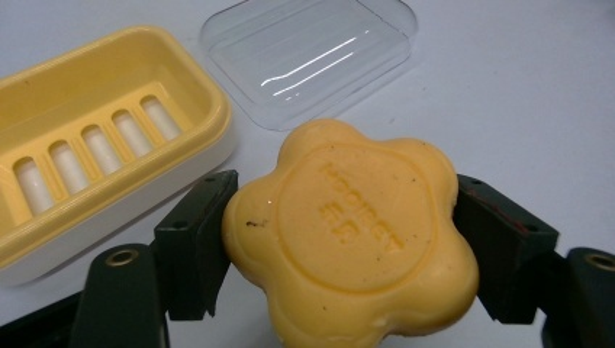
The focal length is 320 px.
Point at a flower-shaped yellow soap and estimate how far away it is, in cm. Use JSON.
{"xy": [343, 237], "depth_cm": 6.5}
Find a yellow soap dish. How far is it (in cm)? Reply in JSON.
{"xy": [116, 134], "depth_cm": 17.3}
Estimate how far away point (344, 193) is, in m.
0.069
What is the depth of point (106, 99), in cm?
18.0
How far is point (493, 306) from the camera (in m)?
0.072
